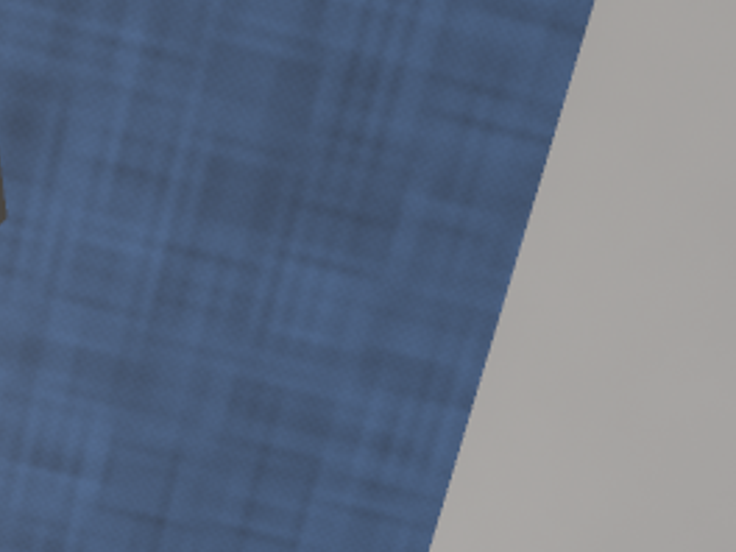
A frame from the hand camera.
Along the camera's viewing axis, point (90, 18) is 31 cm out.
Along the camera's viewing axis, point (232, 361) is 34 cm out.
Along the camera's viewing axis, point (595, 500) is 35 cm out.
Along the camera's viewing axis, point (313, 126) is 32 cm out.
